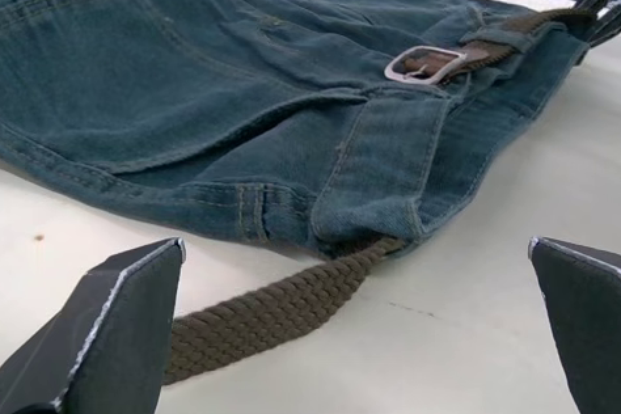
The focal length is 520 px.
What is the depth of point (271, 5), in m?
0.402
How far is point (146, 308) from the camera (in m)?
0.081
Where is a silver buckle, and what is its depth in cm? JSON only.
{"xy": [459, 56], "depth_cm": 30.9}
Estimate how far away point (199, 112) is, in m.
0.275
